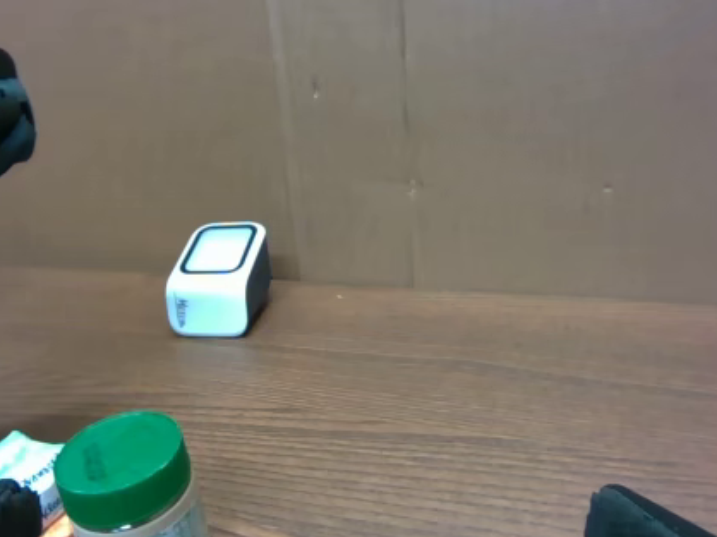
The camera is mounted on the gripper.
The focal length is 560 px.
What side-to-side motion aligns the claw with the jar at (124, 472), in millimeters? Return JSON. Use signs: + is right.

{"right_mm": -98}

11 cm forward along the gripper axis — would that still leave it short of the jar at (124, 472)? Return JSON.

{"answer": true}

